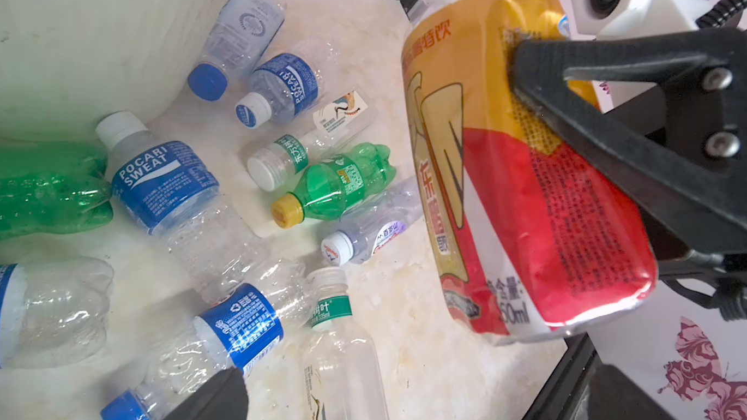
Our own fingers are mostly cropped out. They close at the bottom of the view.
**What's the distance between the gripper's fingertips and the green bottle located at (50, 184)?
Options: 14.6 cm | 28.5 cm | 55.9 cm**
28.5 cm

**After a 10 cm push forward along its pointing axis, is the end effector still shy of the Pocari Sweat bottle located at (166, 186)?
Options: Yes | No**
Yes

**Compute the lateral displacement of the Pocari Sweat bottle located at (166, 186) from the center of the fingertips.
Options: right: 18.6 cm | left: 18.6 cm**
left: 18.6 cm

